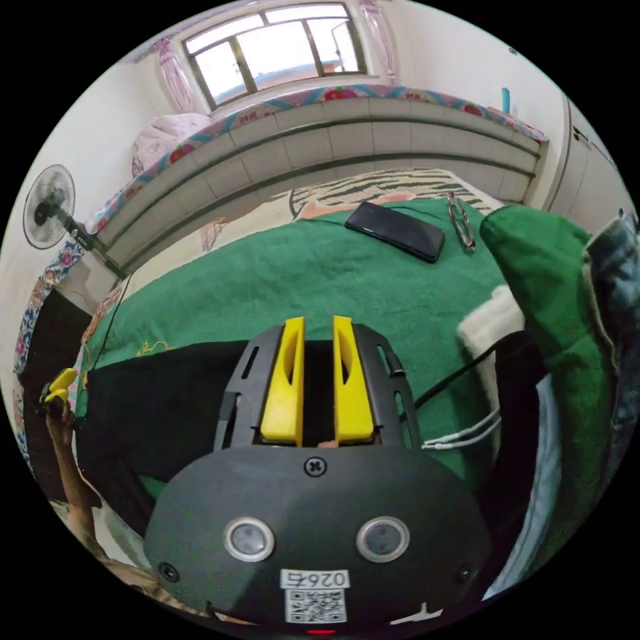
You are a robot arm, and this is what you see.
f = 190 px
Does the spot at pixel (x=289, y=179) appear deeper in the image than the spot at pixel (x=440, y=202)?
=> yes
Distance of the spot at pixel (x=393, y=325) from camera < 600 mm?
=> yes
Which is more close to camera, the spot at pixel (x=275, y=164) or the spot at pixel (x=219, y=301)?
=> spot at pixel (x=219, y=301)
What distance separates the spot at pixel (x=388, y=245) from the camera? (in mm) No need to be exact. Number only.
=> 336
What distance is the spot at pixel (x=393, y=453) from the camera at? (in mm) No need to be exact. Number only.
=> 46
